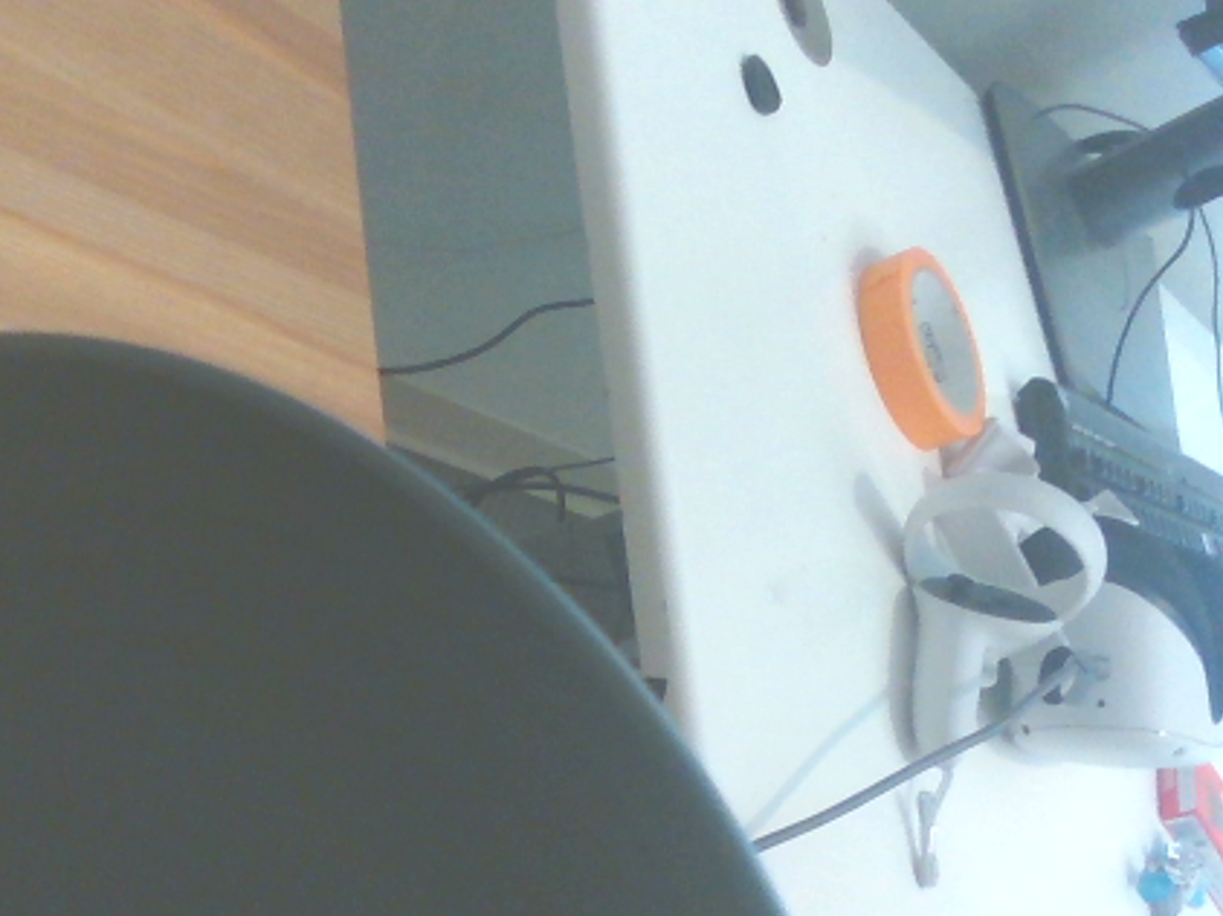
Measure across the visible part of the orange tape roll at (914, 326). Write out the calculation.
Actual size ≈ 10.0 cm
Edge pixels: (891, 259), (951, 441)
Size in the image = √((951 - 891)² + (441 - 259)²) = 192 px
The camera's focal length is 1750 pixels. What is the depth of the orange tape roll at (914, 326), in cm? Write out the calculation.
Distance from the camera = focal length · actual size / size in the image = 1750 · 10.0 / 192 = 91.1 cm
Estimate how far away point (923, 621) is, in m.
0.849
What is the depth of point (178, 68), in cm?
53.5
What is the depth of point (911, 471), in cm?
92.4
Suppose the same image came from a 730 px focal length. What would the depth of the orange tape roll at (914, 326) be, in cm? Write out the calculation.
Distance from the camera = focal length · actual size / size in the image = 730 · 10.0 / 192 = 38.0 cm
